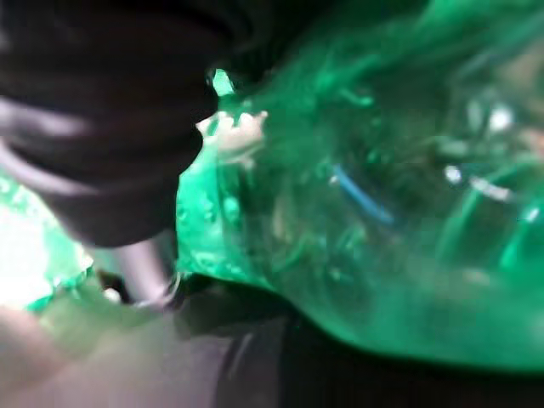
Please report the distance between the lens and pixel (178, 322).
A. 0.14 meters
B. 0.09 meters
A

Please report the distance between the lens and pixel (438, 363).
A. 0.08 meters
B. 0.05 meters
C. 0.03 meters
A

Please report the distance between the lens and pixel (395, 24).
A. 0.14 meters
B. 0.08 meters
B

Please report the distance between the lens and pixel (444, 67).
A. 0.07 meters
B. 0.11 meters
A

